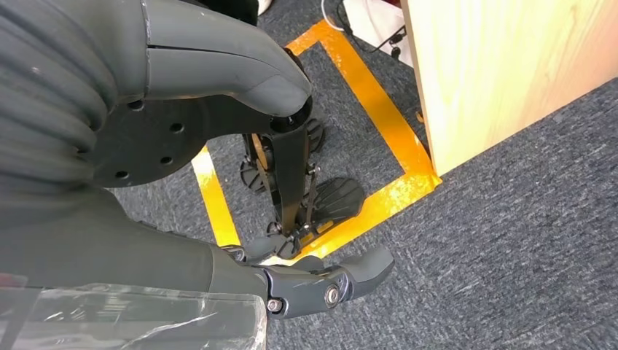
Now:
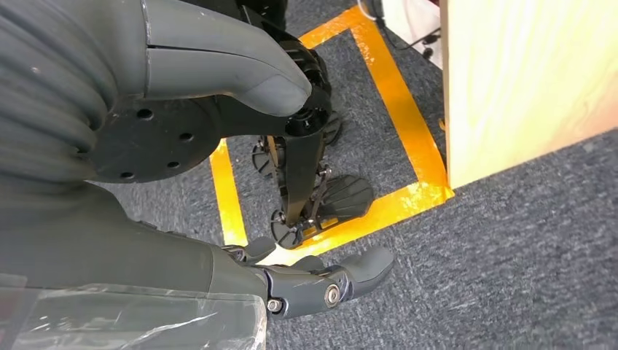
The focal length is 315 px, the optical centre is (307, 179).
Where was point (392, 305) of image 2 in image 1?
[398, 299]
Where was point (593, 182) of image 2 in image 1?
[568, 150]
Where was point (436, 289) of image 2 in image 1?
[439, 275]
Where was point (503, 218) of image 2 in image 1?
[492, 196]
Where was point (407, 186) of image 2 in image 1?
[395, 180]
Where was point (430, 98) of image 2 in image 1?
[404, 94]
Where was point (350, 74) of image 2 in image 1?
[325, 82]
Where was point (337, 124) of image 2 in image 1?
[319, 131]
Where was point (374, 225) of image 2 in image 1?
[369, 223]
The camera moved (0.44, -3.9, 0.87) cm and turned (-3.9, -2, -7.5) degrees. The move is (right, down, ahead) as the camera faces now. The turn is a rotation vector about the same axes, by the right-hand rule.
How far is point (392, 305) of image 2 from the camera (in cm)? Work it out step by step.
Match in image 1: (398, 299)
Lens distortion: small
Corrected for the turn = (398, 299) rotated by (3.9, 2, 7.5) degrees = (393, 287)
Parallax in y = 287 − 305 = -18 px
Pixels from centre = 287 − 179 = 108 px
Depth = (focal length × move down − pixels from centre × move ahead) / parallax = (315 × (-3.9) − 108 × 0.87) / (-18) = (-1228.5 − 93.96) / (-18) = -1322.46 / (-18) = 73.5 cm
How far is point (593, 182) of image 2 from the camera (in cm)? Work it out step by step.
Match in image 1: (568, 150)
Lens distortion: small
Corrected for the turn = (568, 150) rotated by (3.9, 2, 7.5) degrees = (592, 163)
Parallax in y = 163 − 182 = -19 px
Pixels from centre = 163 − 179 = -16 px
Depth = (focal length × move down − pixels from centre × move ahead) / parallax = (315 × (-3.9) − (-16) × 0.87) / (-19) = (-1228.5 − (-13.92)) / (-19) = -1214.58 / (-19) = 63.9 cm
